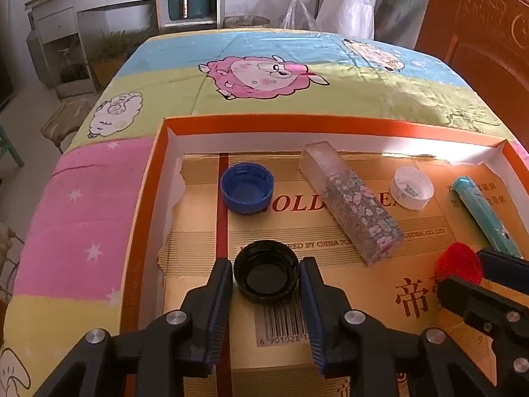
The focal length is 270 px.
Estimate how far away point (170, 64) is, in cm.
28.4
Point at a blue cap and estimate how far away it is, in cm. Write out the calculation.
Location: (246, 184)
Endpoints: (220, 188), (273, 188)
Size in the image = 273 - 220 = 53 px
Actual size: about 3.0 cm
Depth = focal length * actual size / size in the image = 270 * 3.0 / 53 = 15.3 cm
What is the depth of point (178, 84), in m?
0.250
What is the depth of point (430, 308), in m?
0.118
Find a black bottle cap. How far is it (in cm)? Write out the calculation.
Location: (266, 270)
Endpoints: (254, 242), (279, 299)
Size in the image = sqrt((279 - 254)^2 + (299 - 242)^2) = 62 px
Actual size: about 2.9 cm
Depth = focal length * actual size / size in the image = 270 * 2.9 / 62 = 12.6 cm
